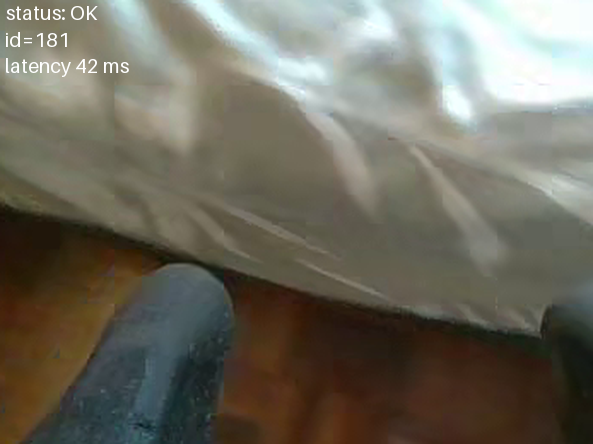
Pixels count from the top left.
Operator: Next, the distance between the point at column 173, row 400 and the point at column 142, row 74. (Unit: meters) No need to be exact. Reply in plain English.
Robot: ~0.26 m
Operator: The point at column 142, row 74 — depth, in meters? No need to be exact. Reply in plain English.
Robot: The camera is 0.31 m from the point at column 142, row 74.
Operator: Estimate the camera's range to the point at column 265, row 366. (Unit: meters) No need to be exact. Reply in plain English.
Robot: About 0.73 m.
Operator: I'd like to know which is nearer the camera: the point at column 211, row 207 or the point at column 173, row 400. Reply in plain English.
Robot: the point at column 173, row 400
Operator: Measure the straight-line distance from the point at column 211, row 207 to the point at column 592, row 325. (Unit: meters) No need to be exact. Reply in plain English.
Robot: About 0.27 m apart.
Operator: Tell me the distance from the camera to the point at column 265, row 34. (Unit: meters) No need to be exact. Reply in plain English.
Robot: Looks like 0.30 m.
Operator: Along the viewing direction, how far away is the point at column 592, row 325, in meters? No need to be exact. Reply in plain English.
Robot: That's 0.09 m.
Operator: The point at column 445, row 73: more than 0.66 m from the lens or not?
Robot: No
